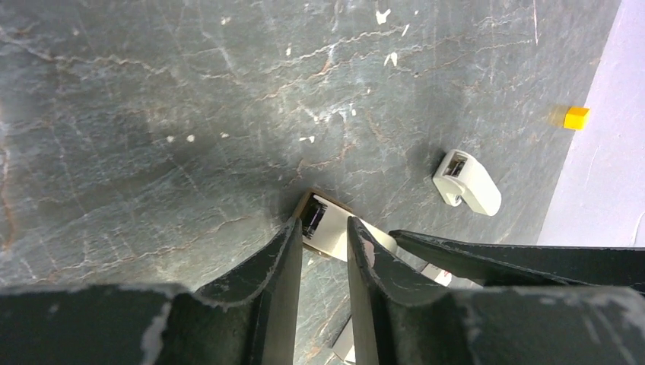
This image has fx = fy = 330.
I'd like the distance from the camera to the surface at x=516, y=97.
34.2 centimeters
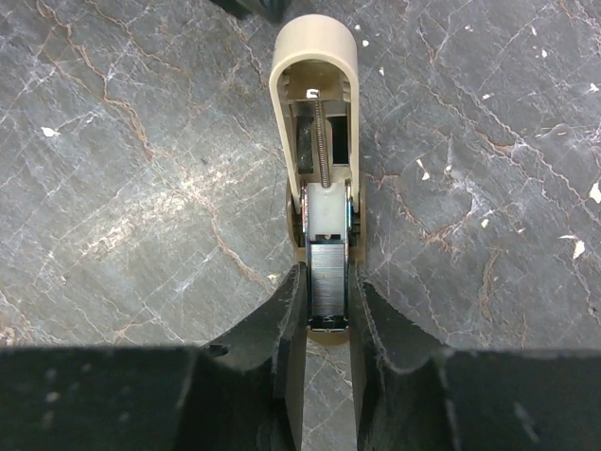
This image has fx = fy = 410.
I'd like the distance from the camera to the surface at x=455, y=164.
16.5 centimeters
